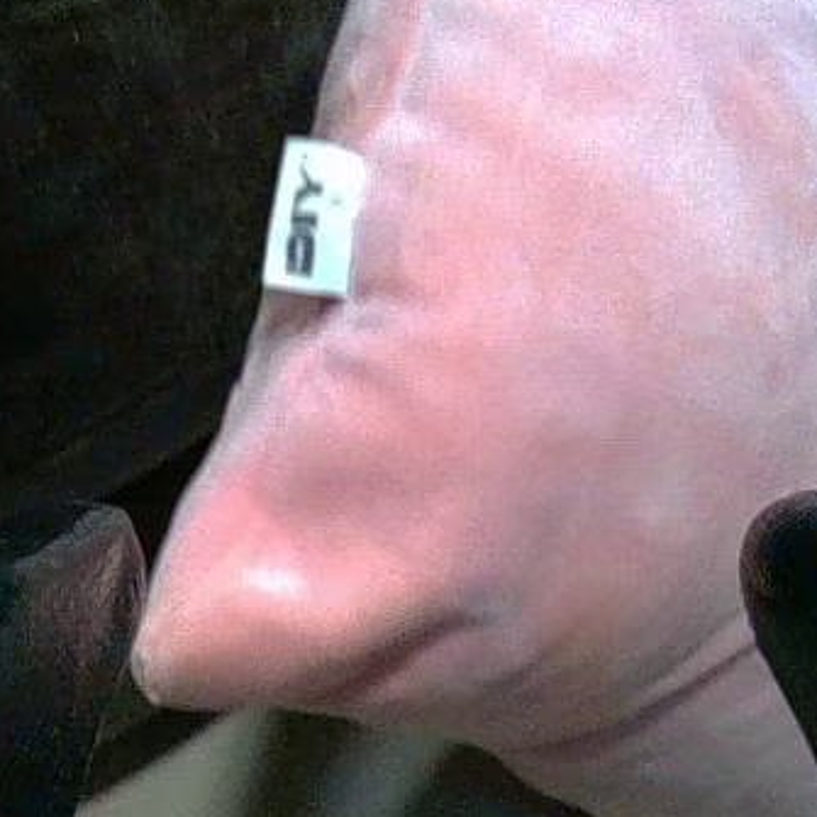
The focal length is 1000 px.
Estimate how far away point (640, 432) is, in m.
0.169
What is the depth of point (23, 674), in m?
0.074
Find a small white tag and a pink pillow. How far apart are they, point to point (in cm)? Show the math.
Small white tag: at (308, 257), depth ≈ 18.1 cm
Pink pillow: at (640, 315), depth ≈ 17.2 cm
Difference across the image ≈ 5.9 cm
Depth difference = 18.1 − 17.2 = 0.9 cm
Straight-line distance = √(difference across the image² + depth difference²) = √(5.9² + 0.9²) = 6.0 cm
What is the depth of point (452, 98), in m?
0.188
